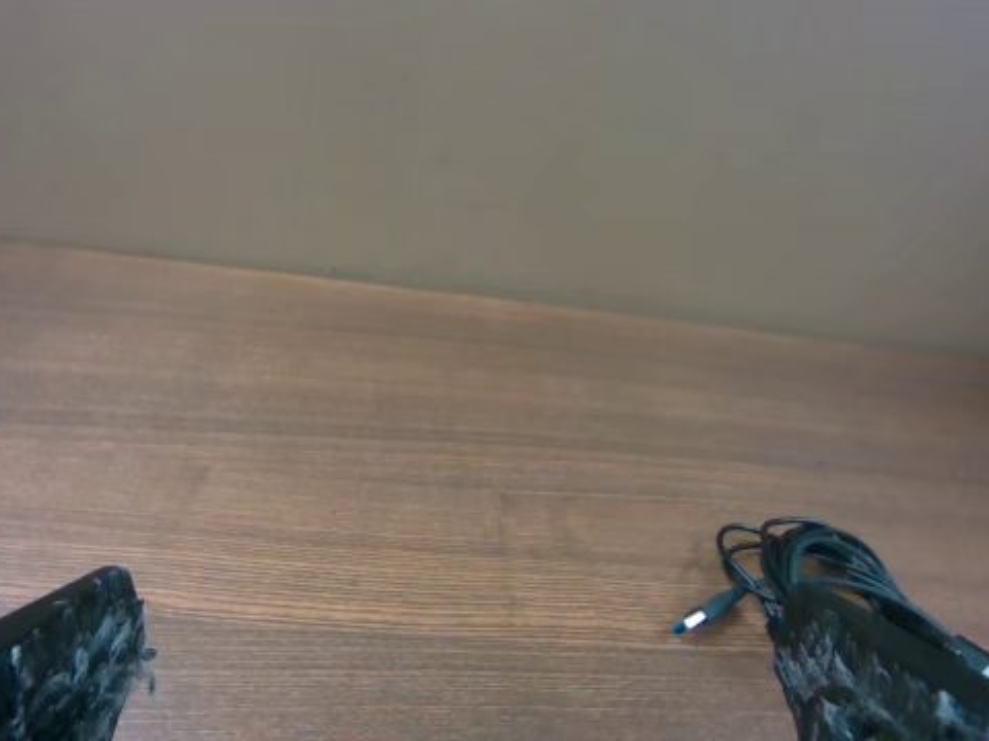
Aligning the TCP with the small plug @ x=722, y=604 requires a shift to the right.
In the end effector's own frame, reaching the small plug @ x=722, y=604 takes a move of 12.4 cm right, 17.3 cm down and 17.3 cm forward.
